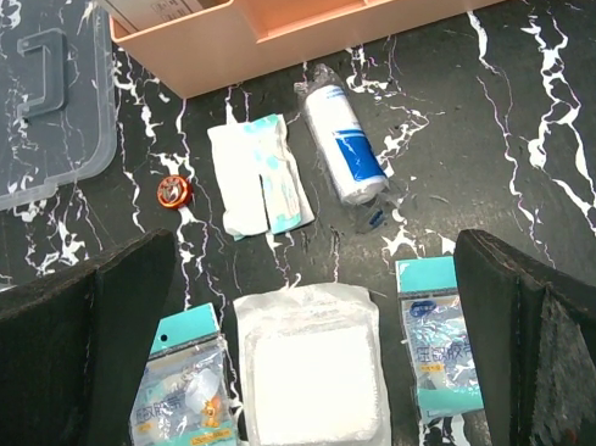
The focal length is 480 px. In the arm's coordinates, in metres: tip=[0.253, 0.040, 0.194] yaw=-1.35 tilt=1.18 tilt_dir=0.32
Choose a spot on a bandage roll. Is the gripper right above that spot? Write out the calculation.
Bandage roll: pixel (358, 178)
Spot straight below the gripper: (382, 283)
Offset right in the picture ≈ -0.010 m
Offset up in the picture ≈ 0.065 m
Picture right, in the arm's axes = (cos(yaw), sin(yaw)) = (cos(-1.35), sin(-1.35)) = (0.219, -0.976)
Picture up, in the arm's axes = (-sin(yaw), cos(yaw)) = (0.976, 0.219)
Move = offset right * picture right + offset up * picture up = -0.010 * (0.219, -0.976) + 0.065 * (0.976, 0.219) = (0.061, 0.024) m
Goal = tip + move = (0.253, 0.040) + (0.061, 0.024) = (0.314, 0.064) m
Distance to move = sqrt(0.061^2 + 0.024^2) = 0.066 m
Lined up (within 0.02 m)? 0.066 >= 0.02, so no
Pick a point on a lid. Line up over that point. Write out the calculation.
Lid: pixel (31, 82)
Spot straight below the gripper: (382, 283)
Offset right in the picture ≈ -0.304 m
Offset up in the picture ≈ 0.178 m
Picture right, in the arm's axes = (cos(yaw), sin(yaw)) = (cos(-1.35), sin(-1.35)) = (0.219, -0.976)
Picture up, in the arm's axes = (-sin(yaw), cos(yaw)) = (0.976, 0.219)
Move = offset right * picture right + offset up * picture up = -0.304 * (0.219, -0.976) + 0.178 * (0.976, 0.219) = (0.107, 0.336) m
Goal = tip + move = (0.253, 0.040) + (0.107, 0.336) = (0.360, 0.376) m
Distance to move = sqrt(0.107^2 + 0.336^2) = 0.353 m
Lined up to begin with (within 0.02 m)? 0.353 >= 0.02, so no
